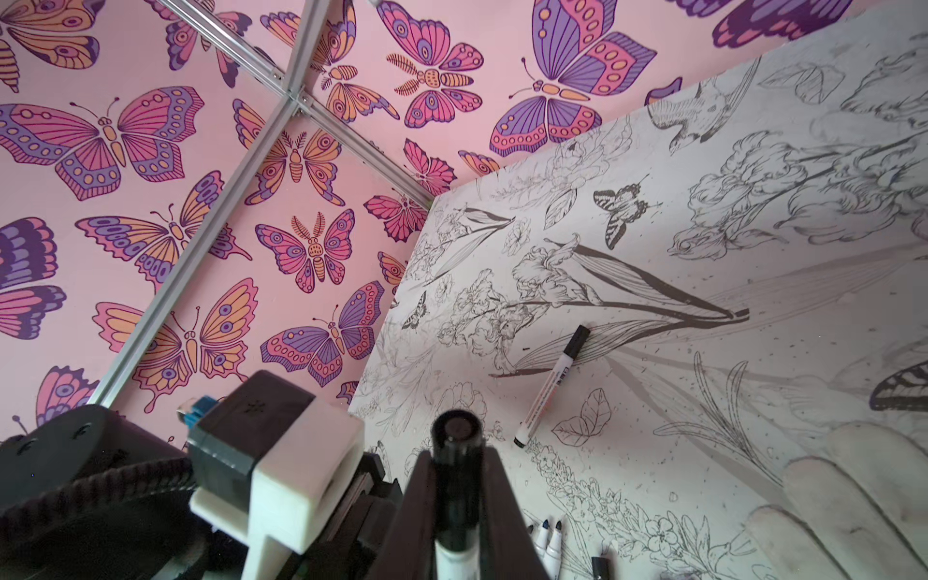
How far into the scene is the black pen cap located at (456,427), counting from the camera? Approximately 7.8cm.
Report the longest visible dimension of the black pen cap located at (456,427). Approximately 3.7cm.
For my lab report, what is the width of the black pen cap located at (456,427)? Approximately 1.1cm.
